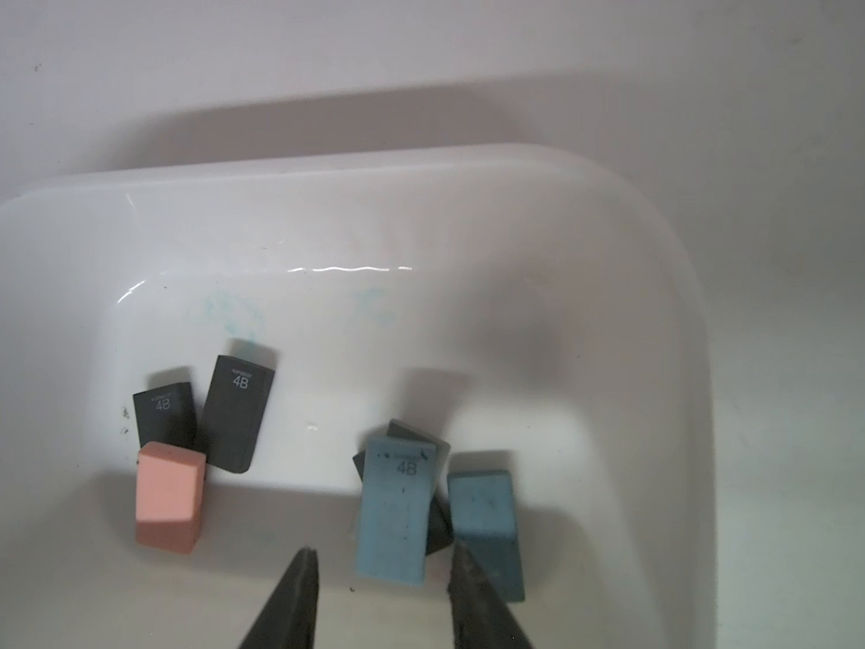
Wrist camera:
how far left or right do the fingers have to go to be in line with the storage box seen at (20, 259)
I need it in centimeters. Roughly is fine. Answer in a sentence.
For the fingers to line up with the storage box seen at (20, 259), the hand should shift 14 cm to the left.

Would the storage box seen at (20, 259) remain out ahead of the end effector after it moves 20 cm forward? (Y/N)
N

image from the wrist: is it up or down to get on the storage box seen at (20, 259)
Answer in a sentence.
Pointing the TCP at the storage box seen at (20, 259) means moving it in the image up.

